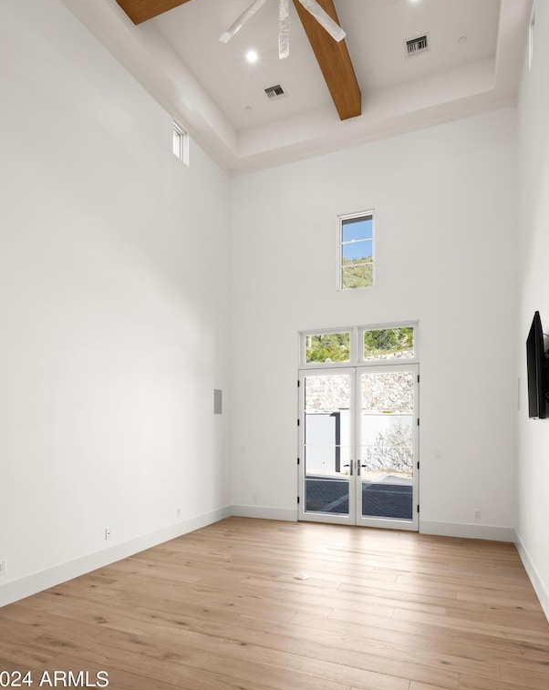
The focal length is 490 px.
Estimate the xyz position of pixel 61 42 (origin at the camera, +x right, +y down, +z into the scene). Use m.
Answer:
(-2.19, -3.11, 5.07)

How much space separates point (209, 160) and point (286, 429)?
4.52 meters

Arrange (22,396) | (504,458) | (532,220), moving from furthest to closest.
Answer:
(504,458)
(532,220)
(22,396)

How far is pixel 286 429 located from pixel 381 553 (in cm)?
255

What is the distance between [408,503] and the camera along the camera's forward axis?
273 inches

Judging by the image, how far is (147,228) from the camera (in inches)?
249

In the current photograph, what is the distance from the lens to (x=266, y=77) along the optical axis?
710 centimetres

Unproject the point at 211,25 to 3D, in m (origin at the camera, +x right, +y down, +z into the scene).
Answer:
(-0.80, -4.07, 6.26)

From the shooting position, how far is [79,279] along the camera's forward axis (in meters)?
5.13

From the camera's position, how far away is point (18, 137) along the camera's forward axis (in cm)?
449

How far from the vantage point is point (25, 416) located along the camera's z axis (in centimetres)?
438

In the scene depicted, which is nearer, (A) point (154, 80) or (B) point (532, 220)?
(B) point (532, 220)

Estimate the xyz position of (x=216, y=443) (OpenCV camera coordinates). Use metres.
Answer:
(-0.90, 1.54, 7.67)

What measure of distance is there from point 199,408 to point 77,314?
2668mm

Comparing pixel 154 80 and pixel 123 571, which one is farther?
pixel 154 80

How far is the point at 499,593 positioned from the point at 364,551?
5.52 feet

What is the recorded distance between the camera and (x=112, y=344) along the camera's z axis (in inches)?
219

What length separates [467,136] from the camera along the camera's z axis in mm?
7006

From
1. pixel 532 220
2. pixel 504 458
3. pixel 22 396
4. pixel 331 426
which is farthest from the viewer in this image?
pixel 331 426

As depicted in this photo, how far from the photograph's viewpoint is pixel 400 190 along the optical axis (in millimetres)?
7353

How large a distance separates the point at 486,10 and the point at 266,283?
181 inches

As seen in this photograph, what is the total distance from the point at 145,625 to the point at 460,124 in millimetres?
7250

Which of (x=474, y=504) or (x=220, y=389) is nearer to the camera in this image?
(x=474, y=504)
